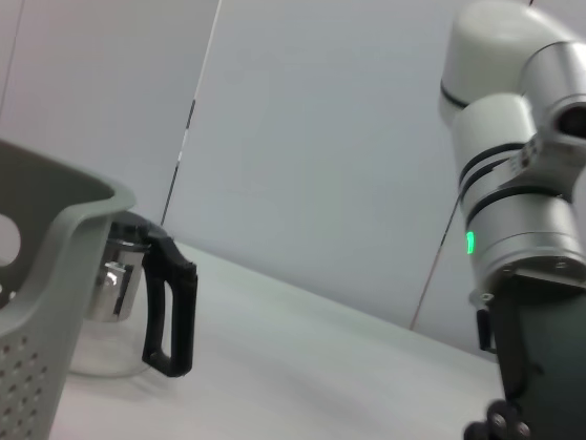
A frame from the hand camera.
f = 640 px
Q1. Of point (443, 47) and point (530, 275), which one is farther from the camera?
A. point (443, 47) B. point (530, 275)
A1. A. point (443, 47)

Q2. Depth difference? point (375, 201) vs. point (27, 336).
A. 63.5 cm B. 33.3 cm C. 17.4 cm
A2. A. 63.5 cm

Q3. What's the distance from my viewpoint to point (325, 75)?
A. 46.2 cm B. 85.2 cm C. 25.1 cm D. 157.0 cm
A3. B. 85.2 cm

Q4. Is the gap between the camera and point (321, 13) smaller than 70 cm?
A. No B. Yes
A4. A. No

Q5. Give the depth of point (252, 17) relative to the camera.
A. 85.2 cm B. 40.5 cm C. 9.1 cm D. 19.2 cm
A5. A. 85.2 cm

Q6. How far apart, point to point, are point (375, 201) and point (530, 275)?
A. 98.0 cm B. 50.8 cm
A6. B. 50.8 cm

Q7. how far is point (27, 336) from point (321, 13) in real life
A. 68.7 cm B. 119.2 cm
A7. A. 68.7 cm

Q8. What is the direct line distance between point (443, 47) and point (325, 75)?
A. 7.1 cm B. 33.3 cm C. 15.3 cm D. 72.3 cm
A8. C. 15.3 cm

